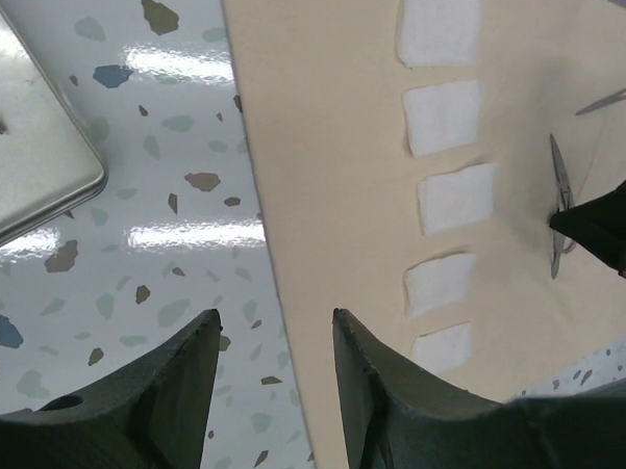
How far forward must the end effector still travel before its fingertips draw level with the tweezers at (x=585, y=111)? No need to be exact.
I'd say 10 in.
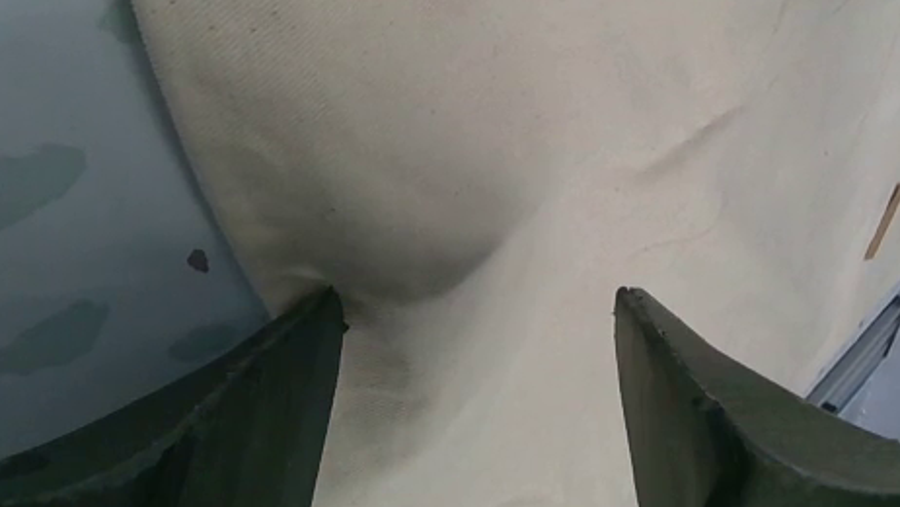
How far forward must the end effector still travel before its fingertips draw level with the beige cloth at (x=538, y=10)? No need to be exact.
I'd say 2 in.
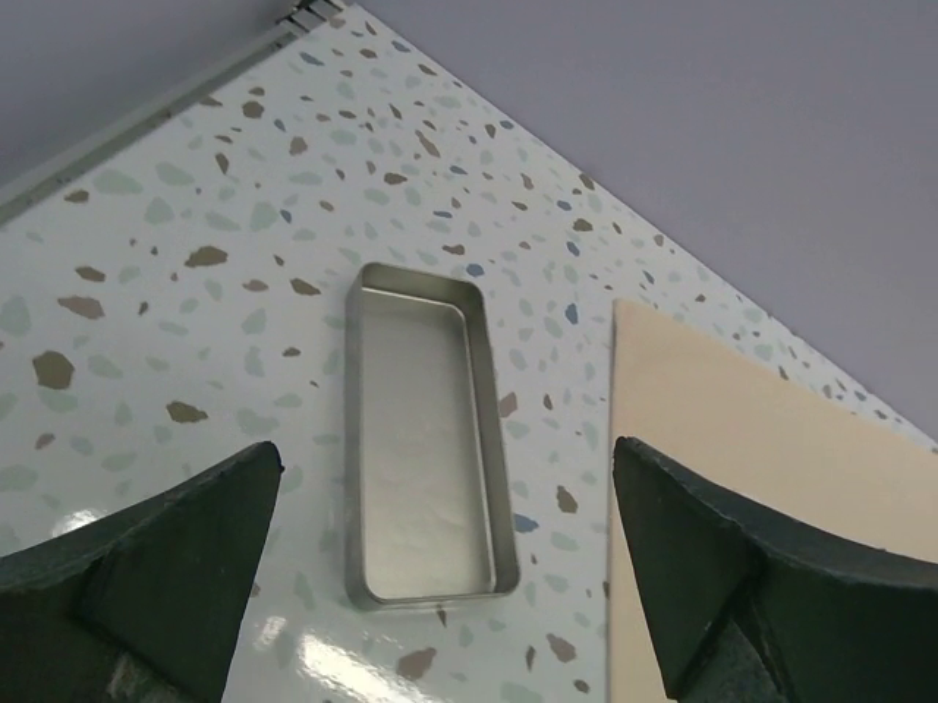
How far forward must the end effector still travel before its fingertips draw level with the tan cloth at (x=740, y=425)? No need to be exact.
I'd say 8 in.
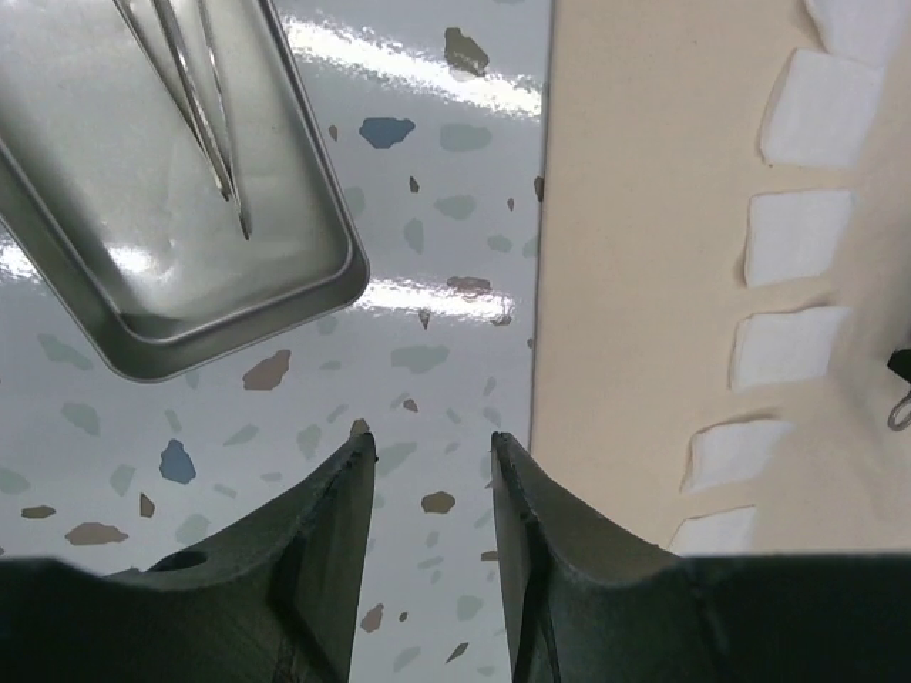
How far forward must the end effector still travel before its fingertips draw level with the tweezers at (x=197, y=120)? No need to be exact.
I'd say 4 in.
